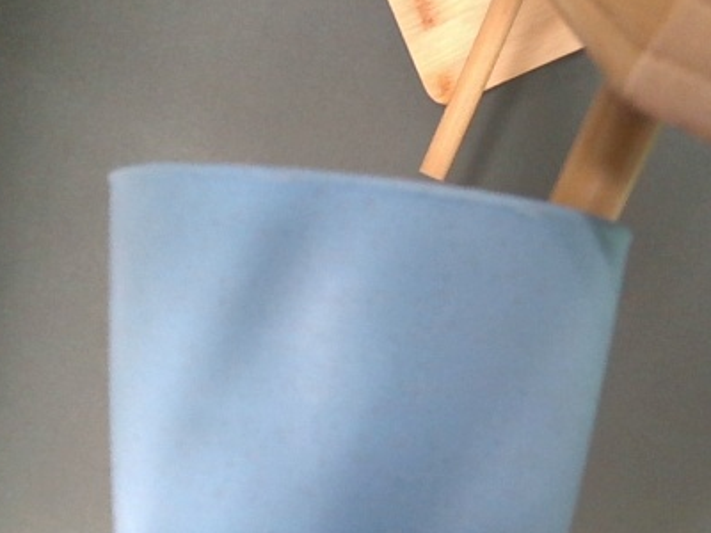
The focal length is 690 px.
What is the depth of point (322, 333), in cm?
7.7
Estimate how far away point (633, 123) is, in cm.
10.5
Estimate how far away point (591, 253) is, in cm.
8.3
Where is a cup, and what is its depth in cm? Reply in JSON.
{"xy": [359, 361], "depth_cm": 7.8}
